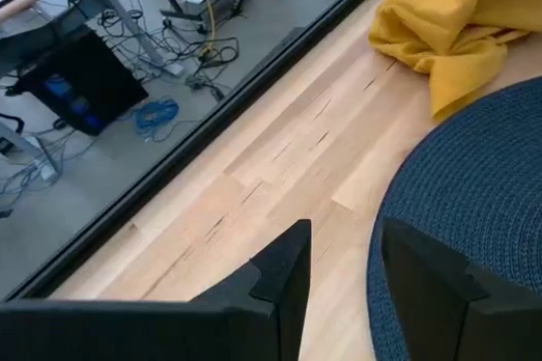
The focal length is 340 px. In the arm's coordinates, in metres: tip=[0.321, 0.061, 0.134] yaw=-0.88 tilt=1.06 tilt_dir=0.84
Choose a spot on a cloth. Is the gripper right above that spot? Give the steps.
Cloth: at (444, 28)
Where the gripper would land: (391, 342)
Offset right in the image ≈ 0.096 m
Offset up in the image ≈ 0.270 m
Image right, in the arm's axes = (cos(yaw), sin(yaw)) = (cos(-0.88), sin(-0.88)) = (0.637, -0.771)
Image up, in the arm's axes = (-sin(yaw), cos(yaw)) = (0.771, 0.637)
Move = offset right · image right + offset up · image up = 0.096 · (0.637, -0.771) + 0.270 · (0.771, 0.637) = (0.269, 0.098) m
New position = tip + move = (0.321, 0.061) + (0.269, 0.098) = (0.590, 0.159) m
Length of the move = √(0.269² + 0.098²) = 0.286 m
Lined up (within 0.02 m)? 0.286 ≥ 0.02, so no
